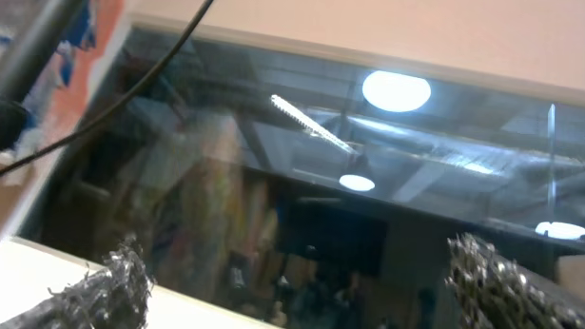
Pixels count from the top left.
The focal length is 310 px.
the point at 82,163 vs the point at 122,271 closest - The point at 122,271
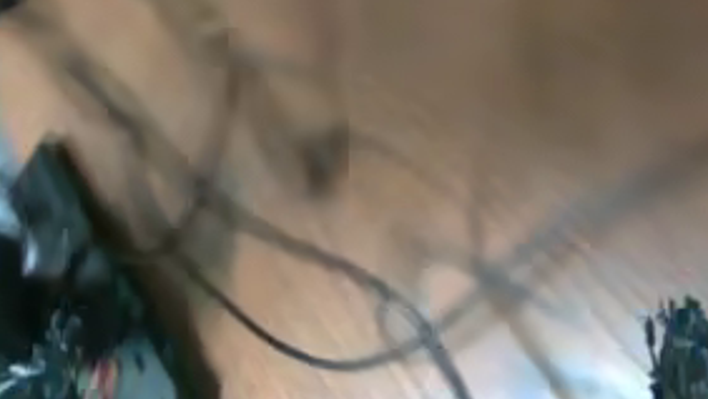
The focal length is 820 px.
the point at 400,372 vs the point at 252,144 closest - The point at 400,372
